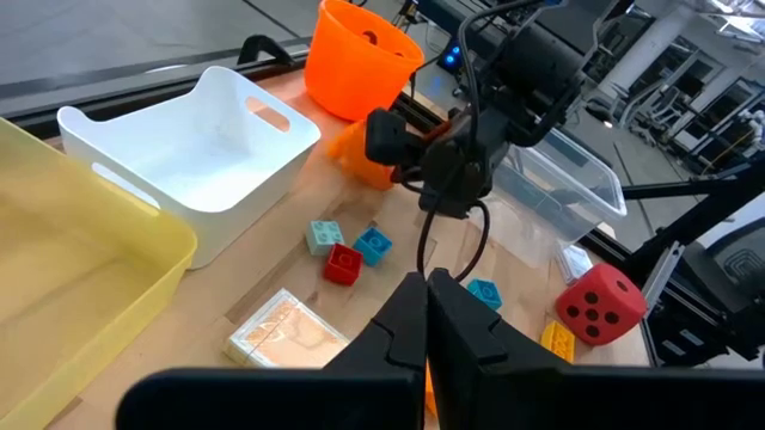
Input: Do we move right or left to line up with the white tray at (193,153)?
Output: left
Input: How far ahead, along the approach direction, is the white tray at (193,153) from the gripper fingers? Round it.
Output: 31 cm
